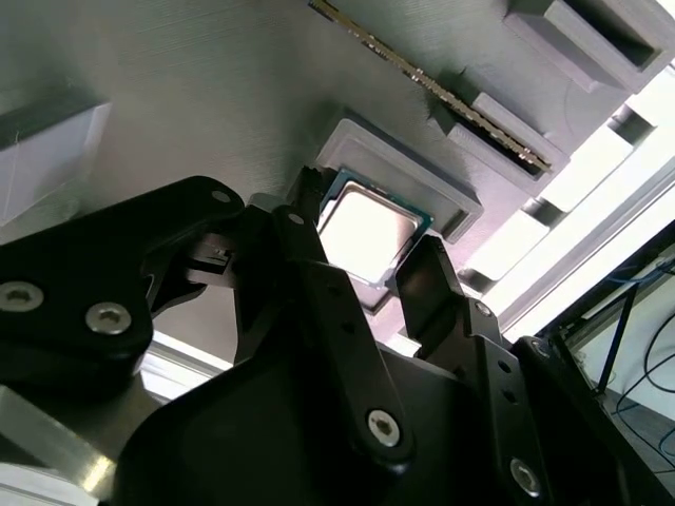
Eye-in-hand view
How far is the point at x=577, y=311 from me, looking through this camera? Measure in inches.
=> 44.3 in.
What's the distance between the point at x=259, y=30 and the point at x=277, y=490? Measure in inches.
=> 4.8 in.
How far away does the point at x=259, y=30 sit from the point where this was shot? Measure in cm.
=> 12.5 cm.
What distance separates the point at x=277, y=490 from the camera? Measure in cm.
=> 5.6 cm.
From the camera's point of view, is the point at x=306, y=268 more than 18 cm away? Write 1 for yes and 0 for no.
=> 0
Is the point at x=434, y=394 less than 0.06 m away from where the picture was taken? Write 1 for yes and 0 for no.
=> 0
